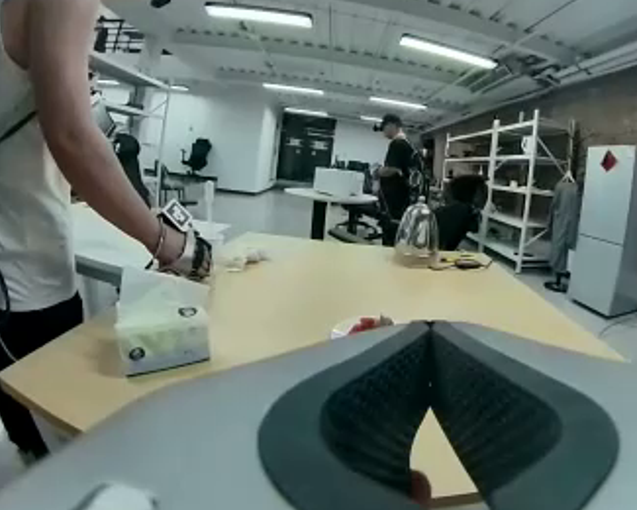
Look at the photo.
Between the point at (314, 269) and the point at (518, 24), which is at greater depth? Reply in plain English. the point at (518, 24)
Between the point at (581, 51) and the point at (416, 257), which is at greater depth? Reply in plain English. the point at (581, 51)
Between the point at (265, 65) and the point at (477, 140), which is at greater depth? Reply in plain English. the point at (265, 65)
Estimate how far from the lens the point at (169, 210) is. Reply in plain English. Around 0.66 metres.
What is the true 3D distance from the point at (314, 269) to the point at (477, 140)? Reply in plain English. It's about 4.50 metres.
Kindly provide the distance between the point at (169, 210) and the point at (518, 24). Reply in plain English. My estimate is 3.58 metres.
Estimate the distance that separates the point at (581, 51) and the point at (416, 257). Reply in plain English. roughly 3.77 metres
